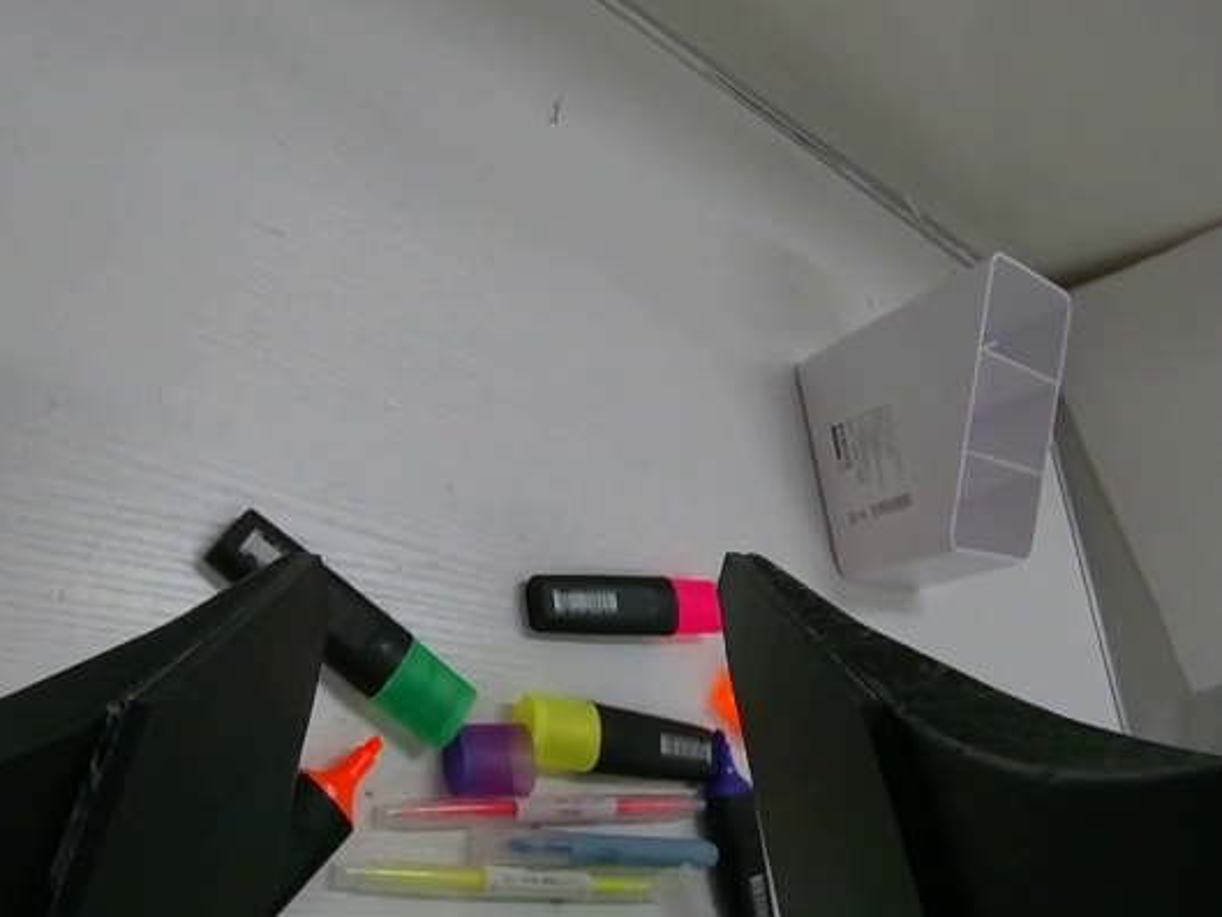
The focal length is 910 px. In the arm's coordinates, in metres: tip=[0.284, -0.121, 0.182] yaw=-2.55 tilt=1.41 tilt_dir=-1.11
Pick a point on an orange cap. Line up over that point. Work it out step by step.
Orange cap: at (343, 777)
Spot straight below the gripper: (182, 737)
Error right in the picture ≈ 0.049 m
Error up in the picture ≈ -0.008 m
Picture right, in the arm's axes = (cos(yaw), sin(yaw)) = (cos(-2.55), sin(-2.55)) = (-0.830, -0.558)
Picture up, in the arm's axes = (-sin(yaw), cos(yaw)) = (0.558, -0.830)
Move = error right × picture right + error up × picture up = 0.049 × (-0.830, -0.558) + (-0.008) × (0.558, -0.830) = (-0.045, -0.021) m
Goal = tip + move = (0.284, -0.121) + (-0.045, -0.021) = (0.239, -0.142) m
Distance to move = √((-0.045)² + (-0.021)²) = 0.050 m
Lined up already (within 0.02 m)? 0.050 ≥ 0.02, so no
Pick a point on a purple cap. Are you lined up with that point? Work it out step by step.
Purple cap: at (490, 758)
Spot straight below the gripper: (182, 737)
Error right in the picture ≈ 0.104 m
Error up in the picture ≈ 0.002 m
Picture right, in the arm's axes = (cos(yaw), sin(yaw)) = (cos(-2.55), sin(-2.55)) = (-0.830, -0.558)
Picture up, in the arm's axes = (-sin(yaw), cos(yaw)) = (0.558, -0.830)
Move = error right × picture right + error up × picture up = 0.104 × (-0.830, -0.558) + 0.002 × (0.558, -0.830) = (-0.085, -0.060) m
Goal = tip + move = (0.284, -0.121) + (-0.085, -0.060) = (0.199, -0.181) m
Distance to move = √((-0.085)² + (-0.060)²) = 0.104 m
Lined up (within 0.02 m)? 0.104 ≥ 0.02, so no
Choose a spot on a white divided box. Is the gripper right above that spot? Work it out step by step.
White divided box: at (932, 403)
Spot straight below the gripper: (182, 737)
Error right in the picture ≈ 0.331 m
Error up in the picture ≈ 0.198 m
Picture right, in the arm's axes = (cos(yaw), sin(yaw)) = (cos(-2.55), sin(-2.55)) = (-0.830, -0.558)
Picture up, in the arm's axes = (-sin(yaw), cos(yaw)) = (0.558, -0.830)
Move = error right × picture right + error up × picture up = 0.331 × (-0.830, -0.558) + 0.198 × (0.558, -0.830) = (-0.164, -0.349) m
Goal = tip + move = (0.284, -0.121) + (-0.164, -0.349) = (0.120, -0.470) m
Distance to move = √((-0.164)² + (-0.349)²) = 0.386 m
Lined up (within 0.02 m)? 0.386 ≥ 0.02, so no
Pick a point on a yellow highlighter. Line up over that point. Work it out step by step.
Yellow highlighter: at (382, 876)
Spot straight below the gripper: (182, 737)
Error right in the picture ≈ 0.072 m
Error up in the picture ≈ -0.036 m
Picture right, in the arm's axes = (cos(yaw), sin(yaw)) = (cos(-2.55), sin(-2.55)) = (-0.830, -0.558)
Picture up, in the arm's axes = (-sin(yaw), cos(yaw)) = (0.558, -0.830)
Move = error right × picture right + error up × picture up = 0.072 × (-0.830, -0.558) + (-0.036) × (0.558, -0.830) = (-0.080, -0.010) m
Goal = tip + move = (0.284, -0.121) + (-0.080, -0.010) = (0.204, -0.131) m
Distance to move = √((-0.080)² + (-0.010)²) = 0.081 m
Lined up already (within 0.02 m)? 0.081 ≥ 0.02, so no
